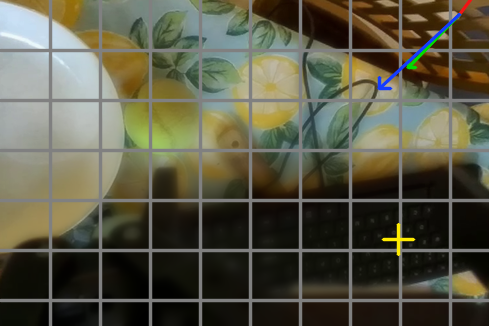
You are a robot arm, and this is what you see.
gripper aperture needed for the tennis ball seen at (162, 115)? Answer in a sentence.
A gripper closing on the tennis ball seen at (162, 115) needs an opening of about 7.2 centimeters.
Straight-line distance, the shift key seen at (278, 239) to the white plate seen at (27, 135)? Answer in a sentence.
The distance from the shift key seen at (278, 239) to the white plate seen at (27, 135) is 26.2 centimeters.
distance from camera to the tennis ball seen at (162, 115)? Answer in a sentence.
The range from the camera to the tennis ball seen at (162, 115) is 45.3 centimeters.
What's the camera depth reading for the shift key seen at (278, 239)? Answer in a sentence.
Measured from the camera, the shift key seen at (278, 239) is 48.8 centimeters away.
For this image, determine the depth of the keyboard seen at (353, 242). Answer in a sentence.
From where the picture was taken, the keyboard seen at (353, 242) is about 51.8 centimeters away.
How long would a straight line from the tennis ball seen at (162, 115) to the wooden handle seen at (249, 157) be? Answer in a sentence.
The tennis ball seen at (162, 115) and the wooden handle seen at (249, 157) sit about 9.9 centimeters from each other.
